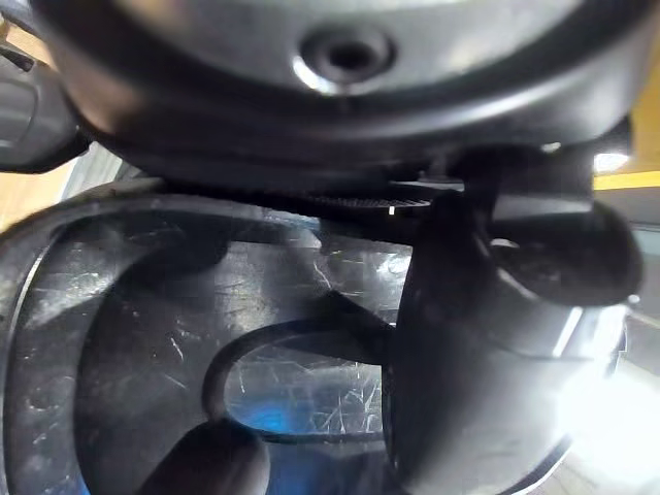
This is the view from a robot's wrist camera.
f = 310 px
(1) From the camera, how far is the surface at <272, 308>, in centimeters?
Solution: 10.8 cm
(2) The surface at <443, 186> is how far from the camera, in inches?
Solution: 2.6 in
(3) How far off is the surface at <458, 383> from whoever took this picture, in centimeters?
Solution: 6.4 cm
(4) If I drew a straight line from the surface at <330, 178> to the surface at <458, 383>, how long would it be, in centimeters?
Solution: 5.0 cm
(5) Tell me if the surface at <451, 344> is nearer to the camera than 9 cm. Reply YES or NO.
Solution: YES
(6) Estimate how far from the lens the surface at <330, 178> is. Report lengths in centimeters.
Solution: 6.4 cm
